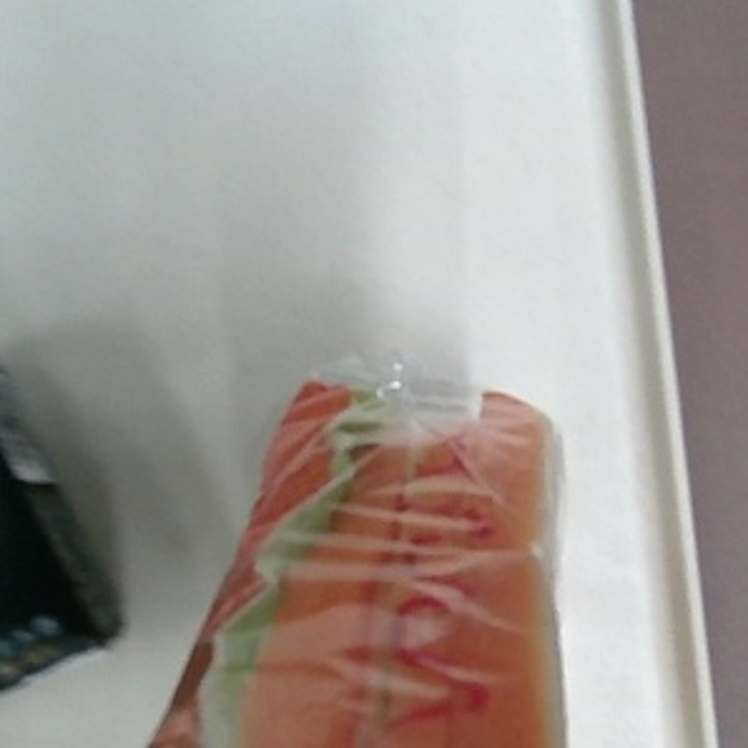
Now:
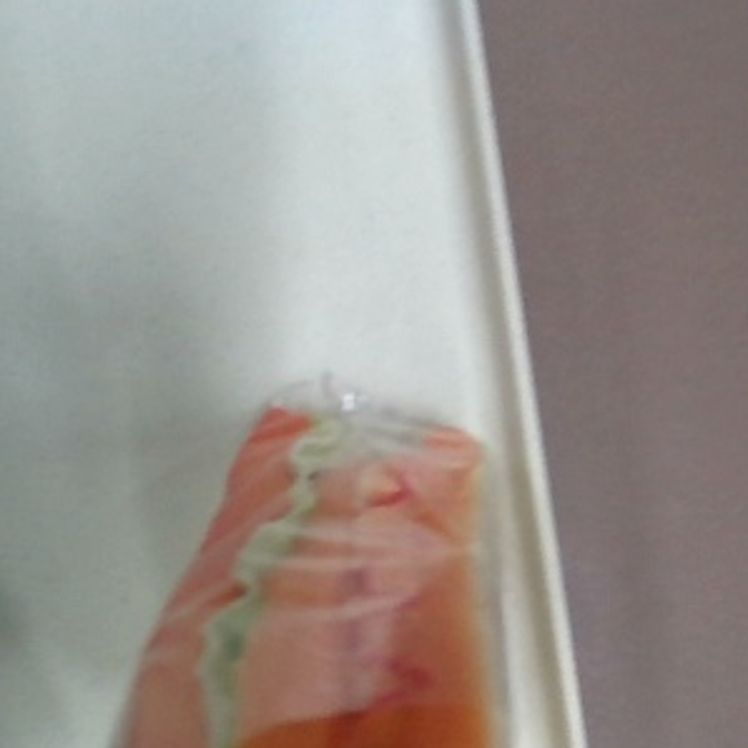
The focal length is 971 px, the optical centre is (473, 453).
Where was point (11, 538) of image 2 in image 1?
[220, 433]
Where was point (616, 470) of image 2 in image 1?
[740, 402]
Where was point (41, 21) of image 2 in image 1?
[259, 2]
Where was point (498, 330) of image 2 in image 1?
[638, 271]
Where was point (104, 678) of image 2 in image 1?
hidden
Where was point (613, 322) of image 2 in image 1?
[742, 268]
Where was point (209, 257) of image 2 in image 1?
[390, 202]
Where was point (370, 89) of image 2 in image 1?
[532, 58]
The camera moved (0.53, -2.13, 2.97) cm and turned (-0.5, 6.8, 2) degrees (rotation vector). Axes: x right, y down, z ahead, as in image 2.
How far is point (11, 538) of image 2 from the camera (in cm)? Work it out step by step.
In image 1: (220, 433)
Lens distortion: small
Corrected for the turn = (220, 433) rotated by (0.5, -6.8, -2) degrees = (92, 435)
Parallax in y = 435 − 538 = -103 px
Pixels from centre = 435 − 453 = -18 px
Depth = (focal length × move down − pixels from centre × move ahead) / parallax = (971 × (-2.13) − (-18) × 2.97) / (-103) = (-2068.23 − (-53.46)) / (-103) = -2014.77 / (-103) = 19.6 cm
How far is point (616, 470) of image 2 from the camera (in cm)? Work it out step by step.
In image 1: (740, 402)
Lens distortion: small
Corrected for the turn = (740, 402) rotated by (0.5, -6.8, -2) degrees = (618, 388)
Parallax in y = 388 − 470 = -82 px
Pixels from centre = 388 − 453 = -65 px
Depth = (focal length × move down − pixels from centre × move ahead) / parallax = (971 × (-2.13) − (-65) × 2.97) / (-82) = (-2068.23 − (-193.05)) / (-82) = -1875.18 / (-82) = 22.9 cm
